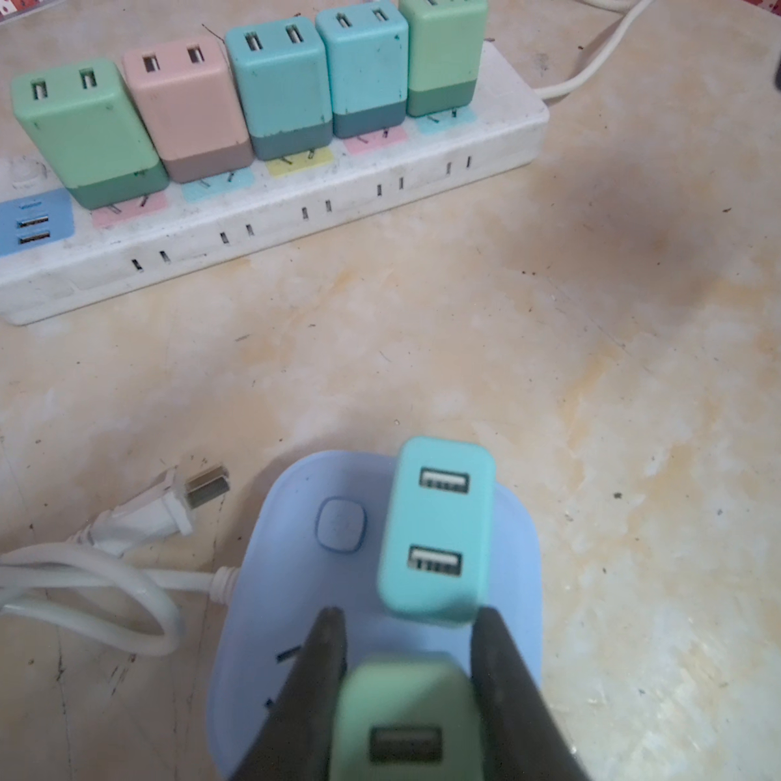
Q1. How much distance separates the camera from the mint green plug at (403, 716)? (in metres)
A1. Around 0.066 m.

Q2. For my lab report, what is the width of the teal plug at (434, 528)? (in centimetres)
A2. Around 2.5 cm.

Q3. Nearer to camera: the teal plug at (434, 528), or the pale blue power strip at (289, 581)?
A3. The teal plug.

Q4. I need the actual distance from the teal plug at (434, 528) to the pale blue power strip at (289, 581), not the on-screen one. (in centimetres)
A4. Around 6.2 cm.

